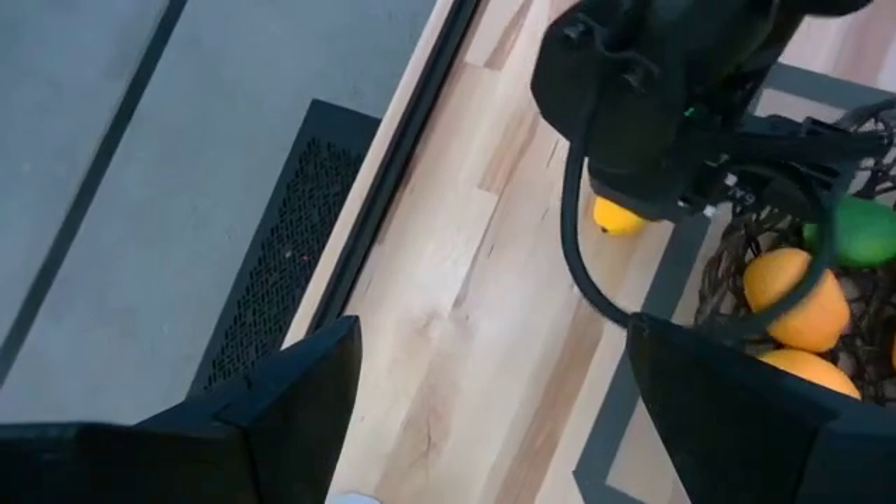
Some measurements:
**Question:** How far in front of the end effector tip, along its axis, is the yellow fruit at pixel (809, 326)? No need to be exact. Write numbers in words.
**Answer:** Nineteen centimetres

**Question:** need to line the fingers up with the yellow fruit at pixel (809, 326), which way, left or right?
**Answer:** Right

